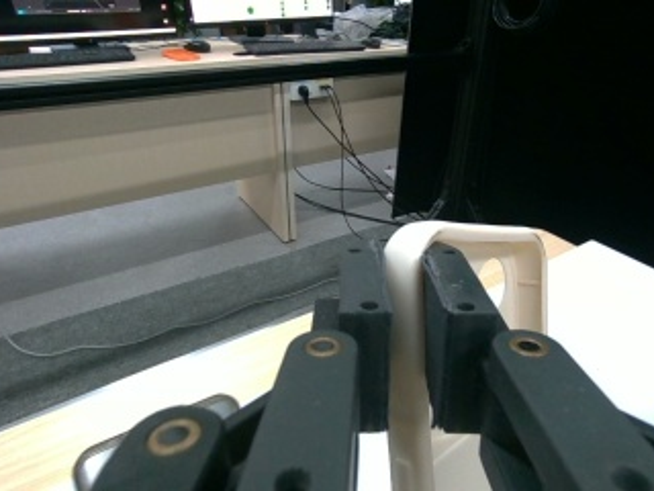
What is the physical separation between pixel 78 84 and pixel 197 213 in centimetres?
129.1

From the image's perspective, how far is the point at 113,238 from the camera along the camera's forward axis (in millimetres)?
2001

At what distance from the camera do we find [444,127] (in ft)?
4.808

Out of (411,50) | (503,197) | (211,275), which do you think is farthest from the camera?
(211,275)

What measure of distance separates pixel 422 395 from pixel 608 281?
0.544 meters

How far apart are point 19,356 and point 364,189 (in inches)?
62.01

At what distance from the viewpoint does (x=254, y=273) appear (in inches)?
67.75

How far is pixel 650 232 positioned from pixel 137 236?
1.889 meters

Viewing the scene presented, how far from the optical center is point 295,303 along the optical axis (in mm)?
1563

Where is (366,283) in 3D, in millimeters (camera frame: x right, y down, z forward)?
(8, 8, 90)

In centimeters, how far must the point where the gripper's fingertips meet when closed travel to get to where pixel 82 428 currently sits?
40.7

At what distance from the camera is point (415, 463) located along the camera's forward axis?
98 millimetres

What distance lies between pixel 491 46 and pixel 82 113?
3.995 ft

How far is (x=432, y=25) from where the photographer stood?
4.243 ft

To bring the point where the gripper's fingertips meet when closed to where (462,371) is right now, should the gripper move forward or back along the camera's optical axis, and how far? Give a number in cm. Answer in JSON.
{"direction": "back", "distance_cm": 3.6}

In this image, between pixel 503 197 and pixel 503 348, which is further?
pixel 503 197

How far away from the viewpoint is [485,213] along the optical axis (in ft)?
4.982

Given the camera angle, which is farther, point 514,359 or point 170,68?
point 170,68

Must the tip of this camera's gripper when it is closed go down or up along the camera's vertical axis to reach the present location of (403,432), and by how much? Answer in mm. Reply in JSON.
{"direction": "down", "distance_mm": 34}

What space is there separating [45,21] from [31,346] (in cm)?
105.6

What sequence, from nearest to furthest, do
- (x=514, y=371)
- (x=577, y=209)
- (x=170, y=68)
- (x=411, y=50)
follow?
(x=514, y=371) → (x=170, y=68) → (x=577, y=209) → (x=411, y=50)

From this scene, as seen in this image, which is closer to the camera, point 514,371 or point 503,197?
point 514,371

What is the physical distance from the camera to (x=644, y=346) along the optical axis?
1.418ft

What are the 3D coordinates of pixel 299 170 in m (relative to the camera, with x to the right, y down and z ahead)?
(-0.144, -0.403, 2.424)

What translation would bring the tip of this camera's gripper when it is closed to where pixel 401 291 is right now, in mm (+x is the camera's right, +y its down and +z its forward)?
(-2, 3, -14)

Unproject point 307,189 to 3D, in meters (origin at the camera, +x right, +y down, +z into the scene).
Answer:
(-0.096, -0.291, 2.325)

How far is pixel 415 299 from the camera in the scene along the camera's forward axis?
0.097m
